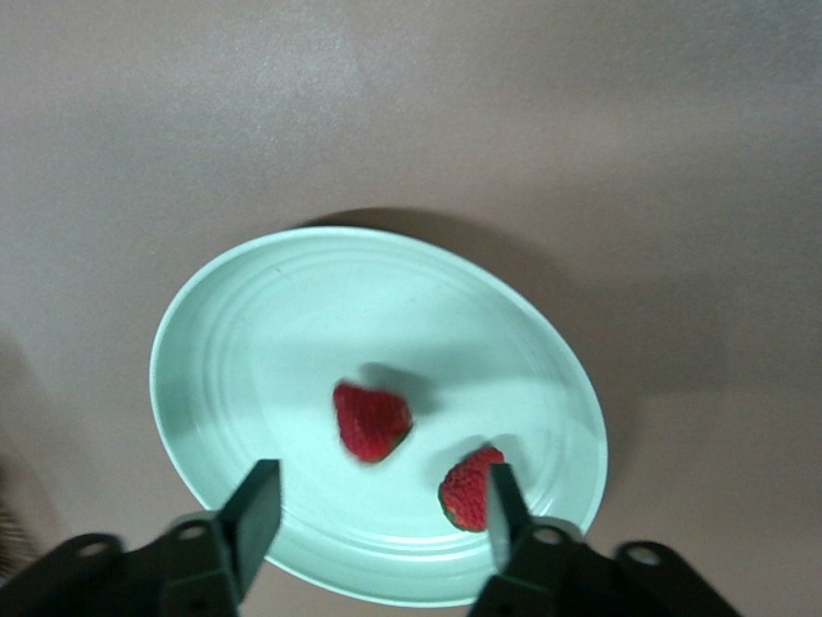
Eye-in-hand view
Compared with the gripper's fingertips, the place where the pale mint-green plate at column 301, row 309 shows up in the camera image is higher.
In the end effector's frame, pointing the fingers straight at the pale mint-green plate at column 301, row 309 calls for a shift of 39 mm to the left and 60 mm up.
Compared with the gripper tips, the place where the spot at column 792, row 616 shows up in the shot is lower.
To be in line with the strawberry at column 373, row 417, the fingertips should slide 7 mm to the left.
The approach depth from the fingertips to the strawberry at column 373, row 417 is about 45 mm.
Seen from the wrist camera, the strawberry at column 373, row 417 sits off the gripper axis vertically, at 15 mm up.
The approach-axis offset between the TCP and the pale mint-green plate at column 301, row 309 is 56 mm.
